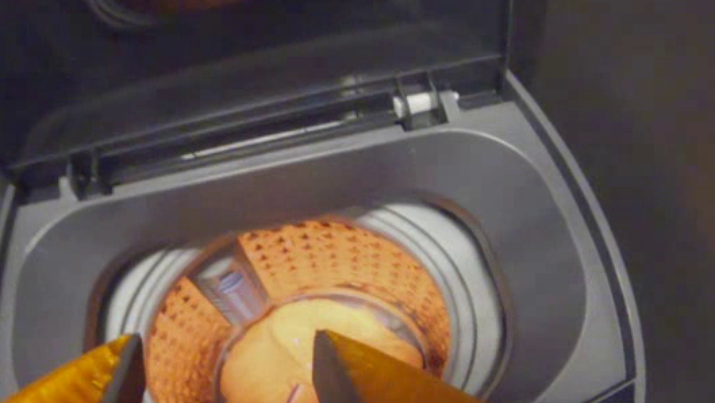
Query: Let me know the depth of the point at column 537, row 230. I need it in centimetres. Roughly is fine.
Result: 24 cm
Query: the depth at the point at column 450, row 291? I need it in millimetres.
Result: 294 mm
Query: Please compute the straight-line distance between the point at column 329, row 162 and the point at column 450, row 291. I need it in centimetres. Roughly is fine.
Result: 13 cm
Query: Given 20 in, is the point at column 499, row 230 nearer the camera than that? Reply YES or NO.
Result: YES
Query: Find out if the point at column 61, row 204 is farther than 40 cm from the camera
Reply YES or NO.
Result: NO
